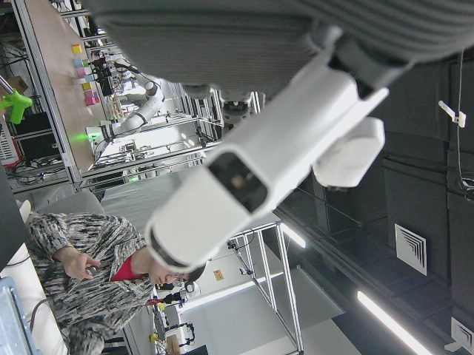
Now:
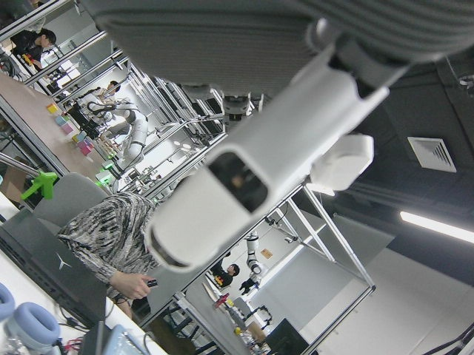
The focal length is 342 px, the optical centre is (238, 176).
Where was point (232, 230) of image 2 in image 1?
on the gripper
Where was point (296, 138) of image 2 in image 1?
moved
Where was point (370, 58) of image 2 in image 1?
on the gripper
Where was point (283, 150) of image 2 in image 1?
moved
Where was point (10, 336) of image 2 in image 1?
out of view
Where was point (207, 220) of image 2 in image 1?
moved
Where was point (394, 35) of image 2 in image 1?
on the gripper
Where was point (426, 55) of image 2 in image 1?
on the gripper
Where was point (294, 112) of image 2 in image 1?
moved
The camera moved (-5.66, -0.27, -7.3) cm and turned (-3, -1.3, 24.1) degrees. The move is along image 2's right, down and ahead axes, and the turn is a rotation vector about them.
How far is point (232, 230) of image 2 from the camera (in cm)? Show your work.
Same point in image 1: it moves with the camera, so can't triangulate
Depth by eye ~ 7.5 cm
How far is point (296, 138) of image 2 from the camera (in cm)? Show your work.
Same point in image 1: it moved, so can't triangulate
Depth by eye ~ 7.2 cm
